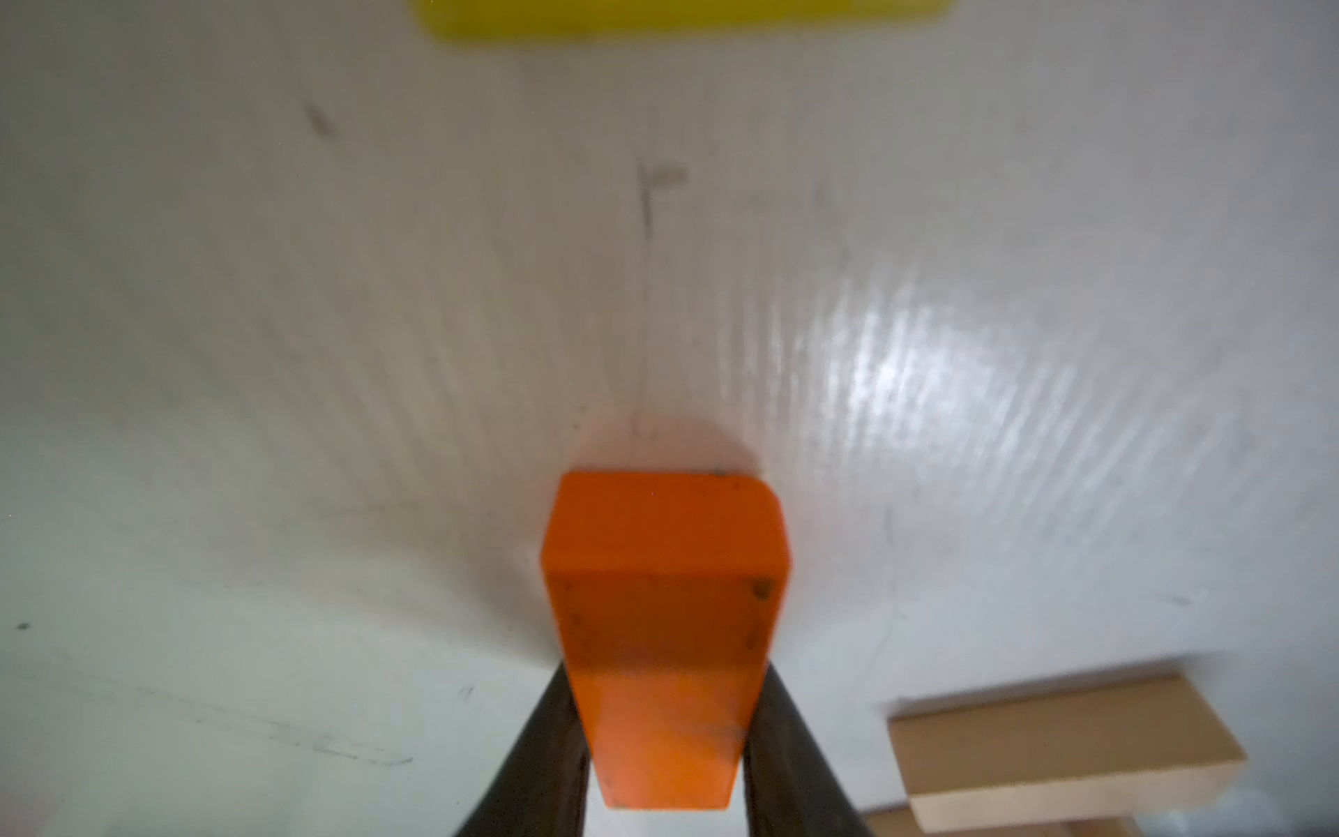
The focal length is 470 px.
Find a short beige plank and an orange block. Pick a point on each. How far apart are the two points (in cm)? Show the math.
Short beige plank: pixel (1132, 748), depth ≈ 9.1 cm
Orange block: pixel (681, 612), depth ≈ 5.8 cm
Difference across the image ≈ 9.7 cm
Depth difference = 9.1 − 5.8 = 3.3 cm
Total distance = √(difference across the image² + depth difference²) = √(9.7² + 3.3²) = 10.2 cm
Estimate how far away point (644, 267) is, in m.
0.04
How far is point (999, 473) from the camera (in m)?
0.06
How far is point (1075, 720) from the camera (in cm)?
9.6
